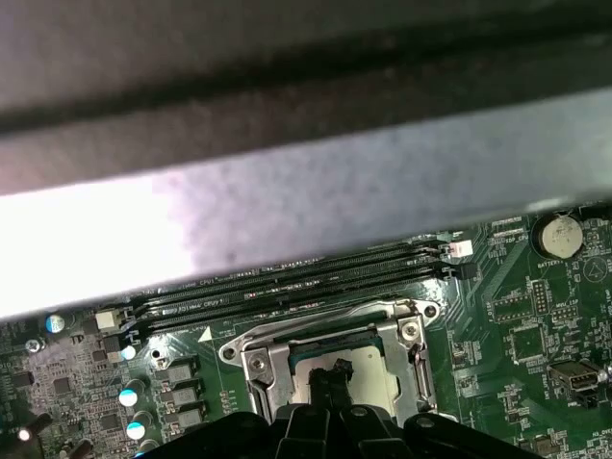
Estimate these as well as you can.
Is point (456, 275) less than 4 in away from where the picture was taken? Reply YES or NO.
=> NO
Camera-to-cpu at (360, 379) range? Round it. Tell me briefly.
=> 7 in.
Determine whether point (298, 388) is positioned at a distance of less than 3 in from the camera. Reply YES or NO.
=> NO
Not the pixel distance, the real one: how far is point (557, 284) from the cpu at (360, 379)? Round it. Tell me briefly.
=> Roughly 4 in in a straight line.
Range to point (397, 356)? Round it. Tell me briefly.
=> Around 7 in.
